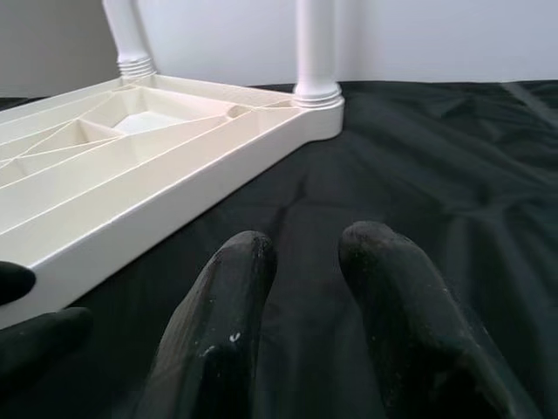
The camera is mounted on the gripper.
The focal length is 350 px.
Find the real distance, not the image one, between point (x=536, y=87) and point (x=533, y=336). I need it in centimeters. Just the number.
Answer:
37.2
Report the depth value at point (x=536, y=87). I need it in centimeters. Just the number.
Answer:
40.7
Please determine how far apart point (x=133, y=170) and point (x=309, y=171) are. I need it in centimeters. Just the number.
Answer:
13.9
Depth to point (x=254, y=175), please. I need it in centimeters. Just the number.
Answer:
29.6
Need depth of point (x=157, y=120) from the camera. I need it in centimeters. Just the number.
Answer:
45.3
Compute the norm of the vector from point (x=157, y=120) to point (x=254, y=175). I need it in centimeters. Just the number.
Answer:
22.4
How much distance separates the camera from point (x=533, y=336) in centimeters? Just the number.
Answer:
15.0
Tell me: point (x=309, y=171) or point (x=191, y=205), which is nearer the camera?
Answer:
point (x=191, y=205)
